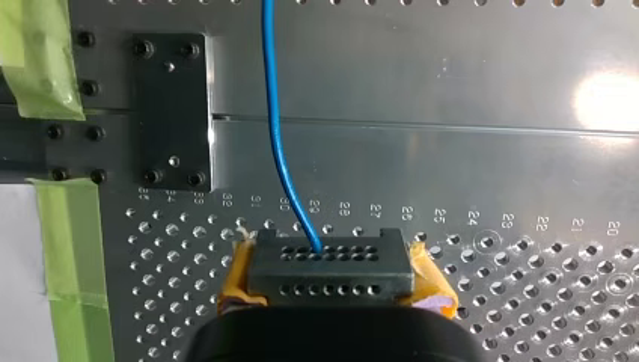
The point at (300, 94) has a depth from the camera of 27.9 cm.
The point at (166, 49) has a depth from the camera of 28.1 cm.
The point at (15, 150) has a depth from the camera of 32.3 cm.
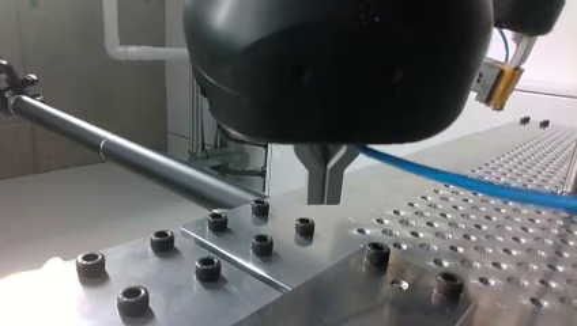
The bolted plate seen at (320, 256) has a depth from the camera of 18.3 cm.
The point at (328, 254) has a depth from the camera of 18.4 cm.
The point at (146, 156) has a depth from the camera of 39.2 cm.
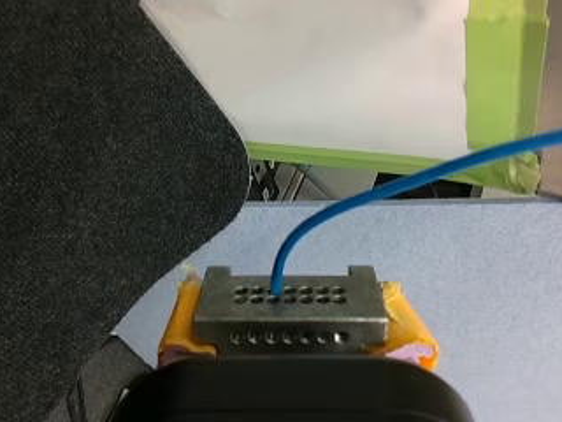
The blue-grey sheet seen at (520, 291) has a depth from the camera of 46.4 cm.
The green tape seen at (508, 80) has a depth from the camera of 32.5 cm.
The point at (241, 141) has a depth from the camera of 45.6 cm.
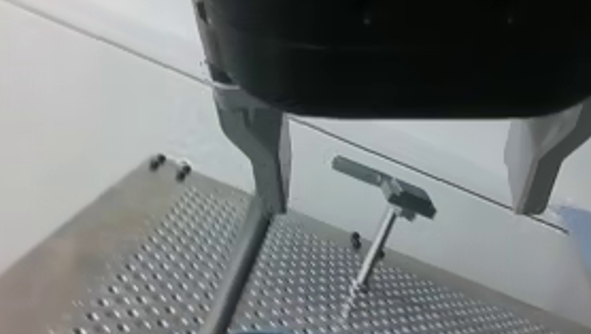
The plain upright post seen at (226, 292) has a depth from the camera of 27.9 cm.
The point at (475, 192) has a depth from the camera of 121.7 cm.
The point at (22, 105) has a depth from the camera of 122.3 cm.
